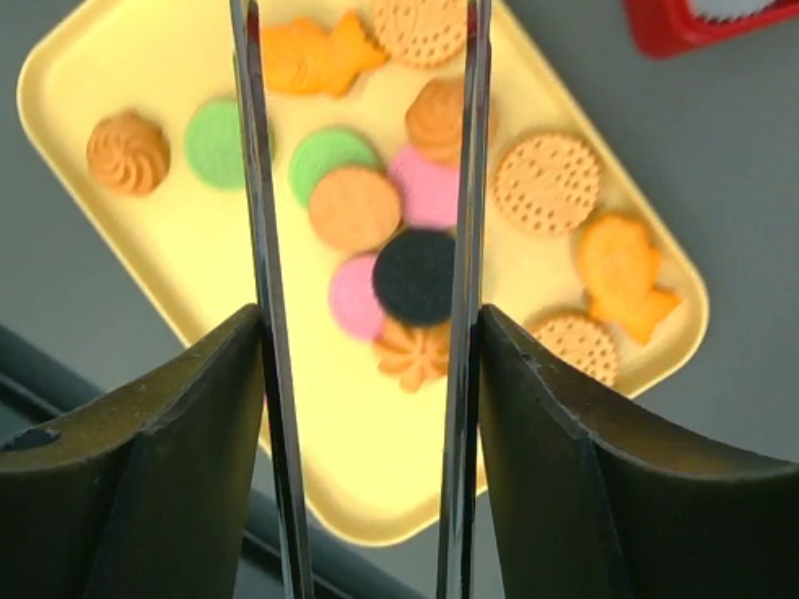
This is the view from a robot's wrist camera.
Which arrow key, left or right, moves a cursor on this image from the black cookie @ (412, 274) toward the orange swirl cookie @ (127, 152)?
1: left 2: right
Answer: 1
Would rotating the camera to the left push the red box @ (666, 28) further from the centre of view?
1: no 2: yes
Answer: 2
If the orange swirl cookie @ (127, 152) is the target, which direction of camera turn would correct the aim, right or left?
1: right 2: left
Answer: 2
Viewed in portrait after a clockwise quarter-turn, does the red box @ (666, 28) lie toward the top or bottom?
1: bottom 2: top
Answer: 1
